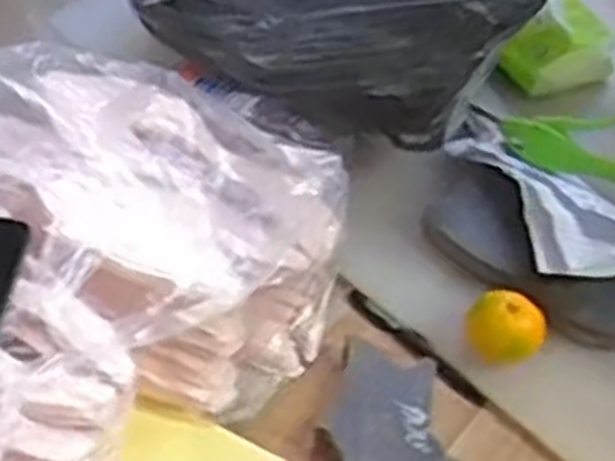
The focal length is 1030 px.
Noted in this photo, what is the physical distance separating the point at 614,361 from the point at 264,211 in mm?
286

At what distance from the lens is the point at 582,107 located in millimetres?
1026

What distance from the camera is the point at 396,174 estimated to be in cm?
88.9

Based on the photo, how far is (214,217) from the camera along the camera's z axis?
0.75m

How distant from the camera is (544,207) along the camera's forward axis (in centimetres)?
83.5

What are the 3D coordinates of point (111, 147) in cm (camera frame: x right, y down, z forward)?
(-14.5, -6.1, 75.2)

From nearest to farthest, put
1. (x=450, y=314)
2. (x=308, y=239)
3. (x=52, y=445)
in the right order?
(x=52, y=445), (x=308, y=239), (x=450, y=314)

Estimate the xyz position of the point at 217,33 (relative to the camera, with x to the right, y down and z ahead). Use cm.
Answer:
(-7.5, -16.4, 84.7)

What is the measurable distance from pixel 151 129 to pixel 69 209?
103 mm

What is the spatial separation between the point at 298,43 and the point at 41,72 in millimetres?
212

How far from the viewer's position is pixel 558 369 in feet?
2.63

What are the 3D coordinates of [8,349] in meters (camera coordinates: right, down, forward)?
(-0.195, 0.077, 0.671)

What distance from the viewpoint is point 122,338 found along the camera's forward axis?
2.173 feet

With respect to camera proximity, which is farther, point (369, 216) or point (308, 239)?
point (369, 216)

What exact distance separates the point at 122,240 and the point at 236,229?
0.284 feet

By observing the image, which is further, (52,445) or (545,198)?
(545,198)

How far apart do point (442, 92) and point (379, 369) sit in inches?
9.35

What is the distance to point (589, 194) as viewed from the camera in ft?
2.92

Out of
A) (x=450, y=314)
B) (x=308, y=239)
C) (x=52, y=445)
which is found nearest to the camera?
(x=52, y=445)

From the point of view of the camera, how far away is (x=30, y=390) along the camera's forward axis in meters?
0.64

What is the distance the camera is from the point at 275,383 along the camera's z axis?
0.80 metres

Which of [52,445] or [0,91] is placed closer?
[52,445]

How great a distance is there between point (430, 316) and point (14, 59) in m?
0.39
